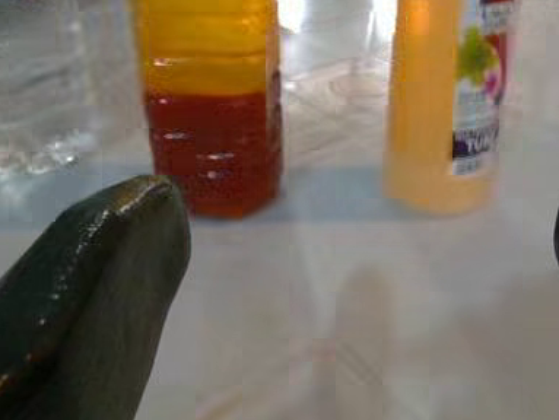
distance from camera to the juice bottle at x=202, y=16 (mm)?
The camera is separated from the juice bottle at x=202, y=16 by 236 mm.

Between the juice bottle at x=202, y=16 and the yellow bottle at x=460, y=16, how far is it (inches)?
A string stretched from the yellow bottle at x=460, y=16 to the juice bottle at x=202, y=16 would measure 4.1 in.

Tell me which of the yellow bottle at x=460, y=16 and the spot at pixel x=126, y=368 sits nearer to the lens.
Weighing the yellow bottle at x=460, y=16 against the spot at pixel x=126, y=368 for camera distance, the nearer is the spot at pixel x=126, y=368.

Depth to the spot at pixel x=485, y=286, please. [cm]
Relative to the camera, the spot at pixel x=485, y=286 sits at a depth of 22.2 cm.

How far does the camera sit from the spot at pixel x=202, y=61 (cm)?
The spot at pixel x=202, y=61 appears at a camera distance of 24.5 cm.

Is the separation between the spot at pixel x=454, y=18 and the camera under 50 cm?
yes

